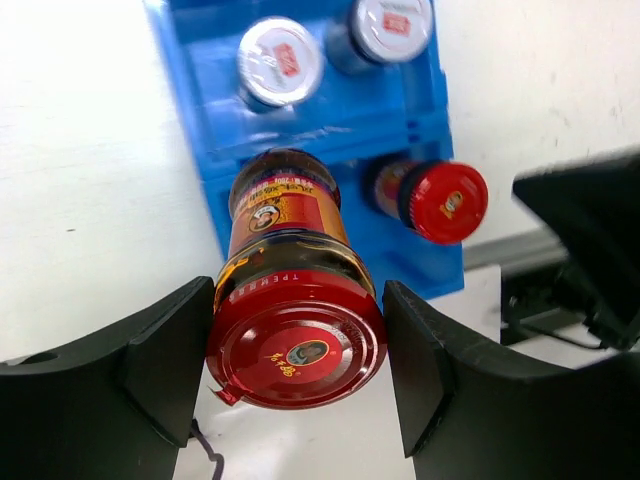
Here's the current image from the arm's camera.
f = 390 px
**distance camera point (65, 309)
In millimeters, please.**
397mm

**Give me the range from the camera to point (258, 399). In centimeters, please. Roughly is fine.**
14cm

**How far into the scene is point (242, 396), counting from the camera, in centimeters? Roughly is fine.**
14cm

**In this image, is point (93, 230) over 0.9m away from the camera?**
no

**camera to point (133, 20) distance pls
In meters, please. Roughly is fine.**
0.34m

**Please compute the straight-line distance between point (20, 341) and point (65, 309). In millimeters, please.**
56mm

